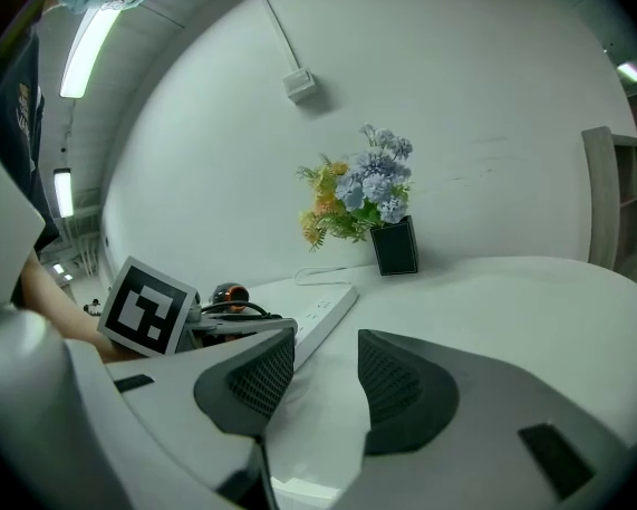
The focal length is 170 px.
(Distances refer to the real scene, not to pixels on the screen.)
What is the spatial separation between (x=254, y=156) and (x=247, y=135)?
9.5 centimetres

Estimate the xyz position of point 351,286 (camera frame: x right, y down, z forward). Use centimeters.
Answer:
(6.9, 6.5, 34.3)

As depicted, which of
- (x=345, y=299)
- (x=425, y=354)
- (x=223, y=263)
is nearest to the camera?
(x=425, y=354)

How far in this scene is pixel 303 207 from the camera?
20.77 inches

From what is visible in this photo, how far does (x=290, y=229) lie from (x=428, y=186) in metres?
0.449

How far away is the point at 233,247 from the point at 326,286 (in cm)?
45.3

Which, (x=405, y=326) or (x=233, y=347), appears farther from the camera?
(x=405, y=326)

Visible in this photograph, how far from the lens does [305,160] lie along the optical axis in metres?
0.477

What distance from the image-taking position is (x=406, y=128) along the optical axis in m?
0.365

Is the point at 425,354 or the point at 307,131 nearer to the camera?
the point at 425,354

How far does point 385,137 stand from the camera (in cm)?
24.5

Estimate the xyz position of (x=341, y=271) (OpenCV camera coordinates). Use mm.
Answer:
(74, 53, 527)

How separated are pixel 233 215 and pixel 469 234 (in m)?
0.825

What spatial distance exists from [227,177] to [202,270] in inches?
20.41

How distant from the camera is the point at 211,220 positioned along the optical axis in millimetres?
673

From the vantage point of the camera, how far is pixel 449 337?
6.85 inches

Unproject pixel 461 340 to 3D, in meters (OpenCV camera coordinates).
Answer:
(0.176, 0.109, 0.160)

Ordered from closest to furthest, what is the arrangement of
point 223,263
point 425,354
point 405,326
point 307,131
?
point 425,354, point 405,326, point 307,131, point 223,263

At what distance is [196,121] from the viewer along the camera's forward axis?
1.796 ft

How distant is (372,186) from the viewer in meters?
0.231

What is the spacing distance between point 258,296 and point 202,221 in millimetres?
477

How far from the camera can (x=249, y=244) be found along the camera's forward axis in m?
0.643

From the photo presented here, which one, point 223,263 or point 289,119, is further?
point 223,263
